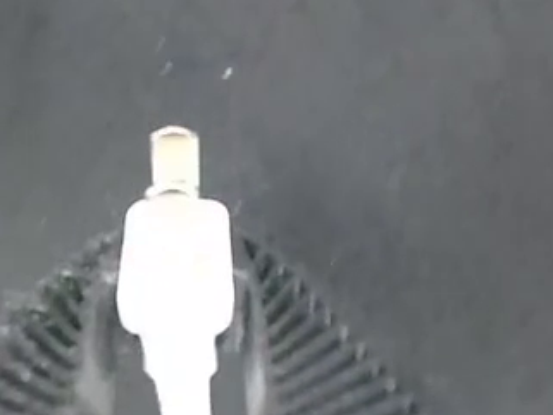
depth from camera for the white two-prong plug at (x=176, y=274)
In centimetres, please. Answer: 11.3 cm
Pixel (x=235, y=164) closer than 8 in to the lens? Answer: yes
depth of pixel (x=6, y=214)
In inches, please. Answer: 6.1 in
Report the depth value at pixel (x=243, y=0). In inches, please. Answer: 6.0 in
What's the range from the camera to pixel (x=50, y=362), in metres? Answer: 0.096 m
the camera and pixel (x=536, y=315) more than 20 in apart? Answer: no
